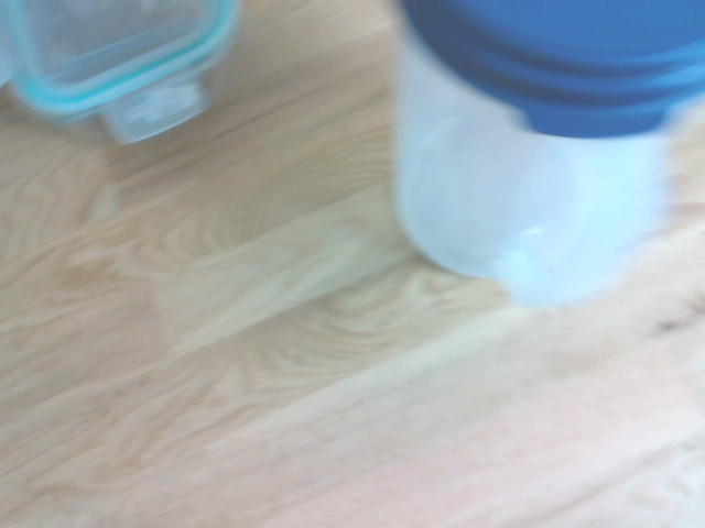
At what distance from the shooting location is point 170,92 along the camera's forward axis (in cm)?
38.0

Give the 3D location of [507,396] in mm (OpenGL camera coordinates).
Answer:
(84, -76, -367)

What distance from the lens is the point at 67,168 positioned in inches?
16.52

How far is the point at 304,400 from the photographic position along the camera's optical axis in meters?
0.370

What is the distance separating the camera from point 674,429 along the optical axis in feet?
1.175

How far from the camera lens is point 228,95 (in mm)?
433

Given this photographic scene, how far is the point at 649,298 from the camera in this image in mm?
381

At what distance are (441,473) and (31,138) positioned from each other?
0.322 metres

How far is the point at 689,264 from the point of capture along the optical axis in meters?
0.387

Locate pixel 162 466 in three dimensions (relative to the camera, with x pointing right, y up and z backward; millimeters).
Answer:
(-103, -112, -362)

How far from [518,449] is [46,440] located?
0.255 metres

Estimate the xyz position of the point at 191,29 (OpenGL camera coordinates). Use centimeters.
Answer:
(-8.9, 12.5, -36.8)

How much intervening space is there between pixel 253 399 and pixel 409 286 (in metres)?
0.109

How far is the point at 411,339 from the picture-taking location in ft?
1.242

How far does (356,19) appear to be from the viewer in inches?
17.63

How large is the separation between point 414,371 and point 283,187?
0.451 ft

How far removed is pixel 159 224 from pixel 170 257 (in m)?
0.023

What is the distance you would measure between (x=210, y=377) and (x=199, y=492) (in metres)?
0.060
